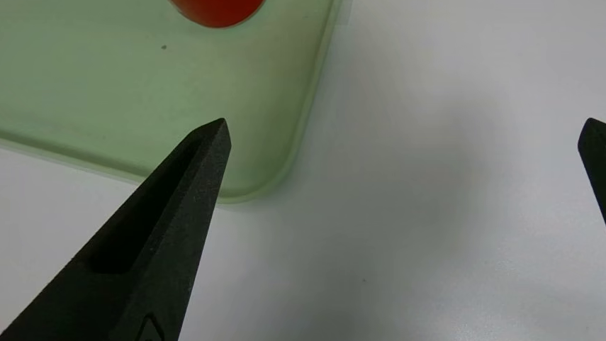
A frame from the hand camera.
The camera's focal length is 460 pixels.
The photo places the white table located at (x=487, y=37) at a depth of 22.8 cm.
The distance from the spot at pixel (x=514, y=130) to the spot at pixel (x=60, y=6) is 26.8 cm.
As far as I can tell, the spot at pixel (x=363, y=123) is 23.6 cm from the camera.
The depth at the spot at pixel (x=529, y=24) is 22.4 cm.
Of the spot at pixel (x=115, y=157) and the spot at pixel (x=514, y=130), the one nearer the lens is the spot at pixel (x=514, y=130).
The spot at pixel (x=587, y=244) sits 20.3 cm from the camera.
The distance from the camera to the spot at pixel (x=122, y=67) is 27.0 cm.
